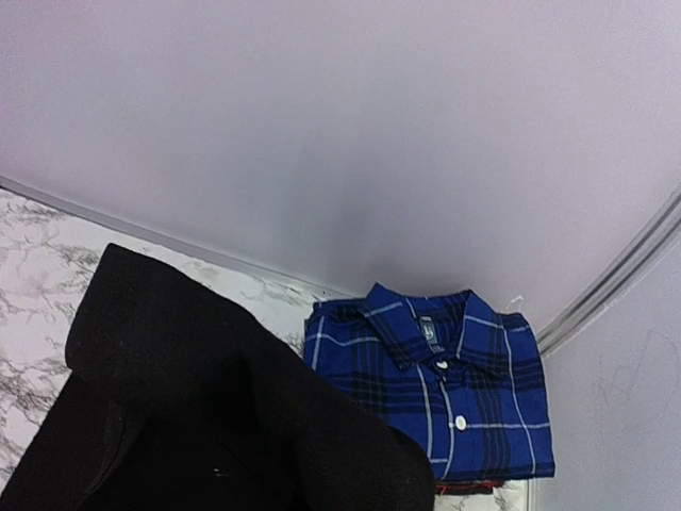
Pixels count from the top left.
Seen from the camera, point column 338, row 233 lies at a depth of 48 centimeters.
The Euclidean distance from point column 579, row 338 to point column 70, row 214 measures 88 centimeters.
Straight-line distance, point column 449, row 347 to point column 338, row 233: 20 centimeters.
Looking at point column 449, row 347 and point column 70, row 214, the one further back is point column 70, row 214.
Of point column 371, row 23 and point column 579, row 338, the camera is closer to point column 371, row 23.
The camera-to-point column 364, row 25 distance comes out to 29 centimeters.
